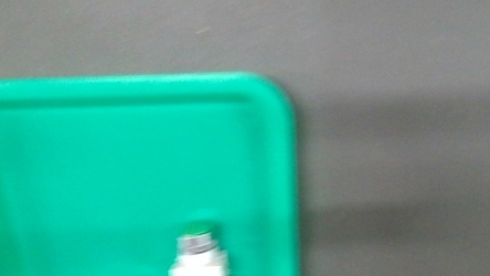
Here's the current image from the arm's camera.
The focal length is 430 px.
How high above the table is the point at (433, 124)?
0.0 cm
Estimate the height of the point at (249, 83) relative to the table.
2.4 cm
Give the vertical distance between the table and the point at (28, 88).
2.5 cm
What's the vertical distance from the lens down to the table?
32.5 cm
